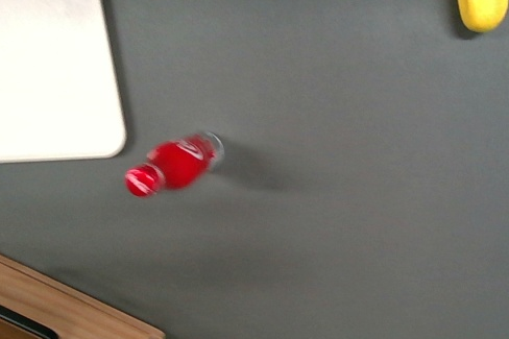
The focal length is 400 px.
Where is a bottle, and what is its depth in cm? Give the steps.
Location: (180, 161)
Opposite edges: (163, 143), (185, 186)
Size in the image = sqrt((185 - 163)^2 + (186 - 143)^2) = 48 px
Actual size ≈ 5.1 cm
Depth = focal length * actual size / size in the image = 400 * 5.1 / 48 = 42.5 cm
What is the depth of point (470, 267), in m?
0.559
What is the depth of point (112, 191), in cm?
55.3
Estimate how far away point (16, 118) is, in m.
0.526
